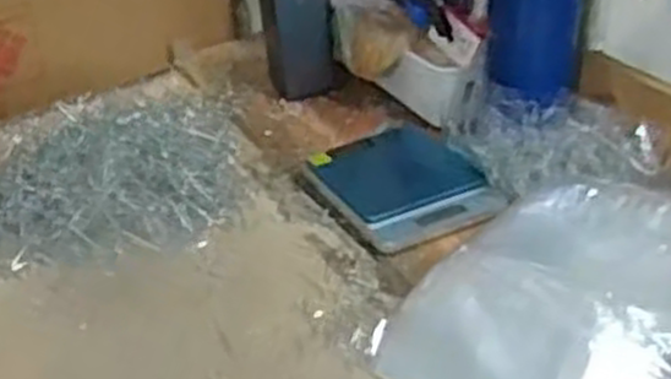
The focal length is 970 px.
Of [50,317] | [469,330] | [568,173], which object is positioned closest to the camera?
[469,330]

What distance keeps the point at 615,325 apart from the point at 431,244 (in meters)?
0.151

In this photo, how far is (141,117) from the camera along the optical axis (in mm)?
681

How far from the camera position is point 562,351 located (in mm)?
548

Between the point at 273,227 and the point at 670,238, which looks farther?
the point at 273,227

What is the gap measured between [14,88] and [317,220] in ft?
1.103

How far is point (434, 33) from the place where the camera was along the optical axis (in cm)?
77.5

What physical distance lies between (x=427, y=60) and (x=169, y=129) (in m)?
0.219

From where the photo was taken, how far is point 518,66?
714mm

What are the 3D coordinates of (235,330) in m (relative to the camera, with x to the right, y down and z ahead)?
(-0.064, 0.091, 0.623)

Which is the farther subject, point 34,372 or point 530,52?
point 530,52

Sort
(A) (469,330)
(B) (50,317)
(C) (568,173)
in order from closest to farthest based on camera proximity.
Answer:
(A) (469,330), (B) (50,317), (C) (568,173)

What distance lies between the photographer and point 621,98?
2.334 ft

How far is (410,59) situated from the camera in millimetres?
788

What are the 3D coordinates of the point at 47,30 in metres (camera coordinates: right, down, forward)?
(-0.257, -0.143, 0.848)

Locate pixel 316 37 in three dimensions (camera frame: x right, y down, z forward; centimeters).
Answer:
(-1.7, -12.7, 82.5)

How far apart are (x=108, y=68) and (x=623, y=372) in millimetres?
552

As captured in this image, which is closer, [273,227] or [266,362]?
[266,362]

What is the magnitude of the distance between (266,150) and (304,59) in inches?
3.75

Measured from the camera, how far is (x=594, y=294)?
0.571 m

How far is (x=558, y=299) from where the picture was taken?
0.568 meters

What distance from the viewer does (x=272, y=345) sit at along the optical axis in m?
0.609

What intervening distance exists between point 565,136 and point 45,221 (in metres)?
0.377
